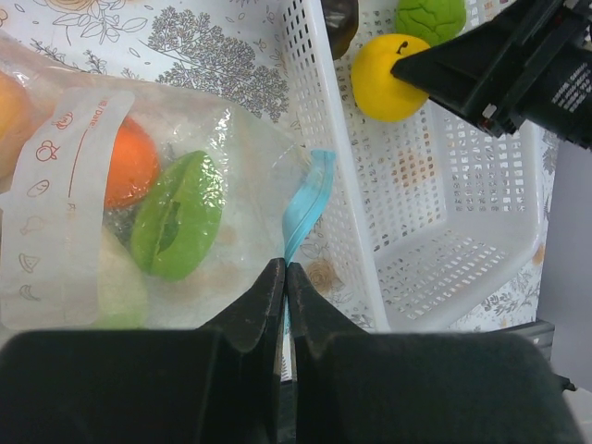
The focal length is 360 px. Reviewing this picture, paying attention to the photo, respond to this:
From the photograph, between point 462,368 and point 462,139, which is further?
point 462,139

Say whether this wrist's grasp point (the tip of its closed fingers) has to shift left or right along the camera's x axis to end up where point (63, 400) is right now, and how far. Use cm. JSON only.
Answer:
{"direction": "left", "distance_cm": 1.7}

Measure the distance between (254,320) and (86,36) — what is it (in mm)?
272

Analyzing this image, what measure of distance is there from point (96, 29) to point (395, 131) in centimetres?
30.6

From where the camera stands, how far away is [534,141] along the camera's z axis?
383 mm

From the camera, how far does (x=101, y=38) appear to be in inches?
10.34

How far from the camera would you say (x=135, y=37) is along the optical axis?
274mm

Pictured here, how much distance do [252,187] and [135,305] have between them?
152 mm

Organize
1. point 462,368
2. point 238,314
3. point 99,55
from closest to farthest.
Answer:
point 462,368
point 238,314
point 99,55

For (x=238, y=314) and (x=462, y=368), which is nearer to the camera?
(x=462, y=368)

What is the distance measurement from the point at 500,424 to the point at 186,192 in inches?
9.54

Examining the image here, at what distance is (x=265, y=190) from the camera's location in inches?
13.53

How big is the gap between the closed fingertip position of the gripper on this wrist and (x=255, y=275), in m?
0.204

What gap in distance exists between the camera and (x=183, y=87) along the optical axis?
0.296 meters

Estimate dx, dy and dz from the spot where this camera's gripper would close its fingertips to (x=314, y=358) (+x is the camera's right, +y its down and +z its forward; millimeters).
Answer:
(4, -3, -108)

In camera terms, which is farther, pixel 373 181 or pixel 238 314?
pixel 373 181

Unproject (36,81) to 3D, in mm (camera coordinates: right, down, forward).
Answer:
(-171, -97, 242)

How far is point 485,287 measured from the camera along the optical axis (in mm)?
364

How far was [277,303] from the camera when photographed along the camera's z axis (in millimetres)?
99

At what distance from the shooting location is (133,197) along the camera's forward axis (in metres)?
0.239

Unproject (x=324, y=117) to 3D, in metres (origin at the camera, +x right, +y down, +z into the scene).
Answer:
(0.026, -0.079, 0.264)

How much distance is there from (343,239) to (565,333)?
1.960 feet

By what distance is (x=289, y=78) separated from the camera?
330 millimetres

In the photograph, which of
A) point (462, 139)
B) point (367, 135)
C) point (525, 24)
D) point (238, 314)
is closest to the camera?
point (238, 314)

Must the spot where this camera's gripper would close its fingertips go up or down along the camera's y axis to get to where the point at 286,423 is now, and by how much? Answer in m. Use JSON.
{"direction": "down", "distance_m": 0.190}

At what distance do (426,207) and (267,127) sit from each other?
23.8cm

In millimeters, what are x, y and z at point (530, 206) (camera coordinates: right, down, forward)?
(272, -21, 404)
